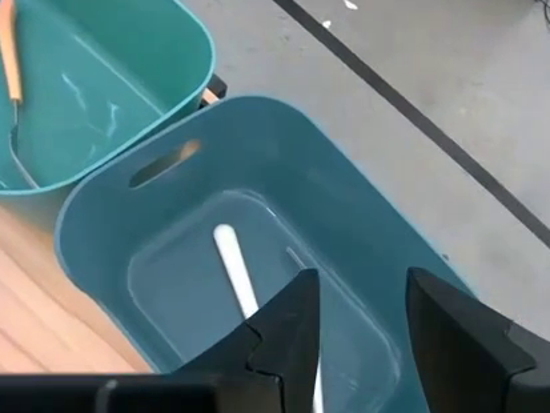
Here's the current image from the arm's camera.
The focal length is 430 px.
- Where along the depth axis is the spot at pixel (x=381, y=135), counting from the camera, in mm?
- roughly 1546 mm
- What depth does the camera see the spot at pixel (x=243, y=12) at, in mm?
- roughly 1624 mm
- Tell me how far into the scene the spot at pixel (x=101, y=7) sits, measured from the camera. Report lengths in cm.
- roughly 39 cm
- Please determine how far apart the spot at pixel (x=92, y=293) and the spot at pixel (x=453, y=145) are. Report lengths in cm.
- roughly 158 cm
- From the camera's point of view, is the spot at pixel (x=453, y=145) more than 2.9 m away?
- no
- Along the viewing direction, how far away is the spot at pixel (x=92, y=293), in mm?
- roughly 268 mm
